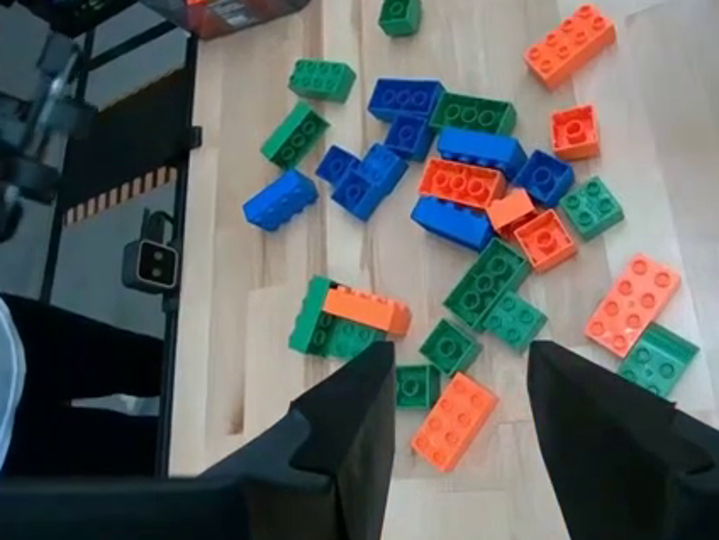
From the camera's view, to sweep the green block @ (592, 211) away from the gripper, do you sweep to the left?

No.

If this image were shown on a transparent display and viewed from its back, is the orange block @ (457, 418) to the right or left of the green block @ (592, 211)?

Right.

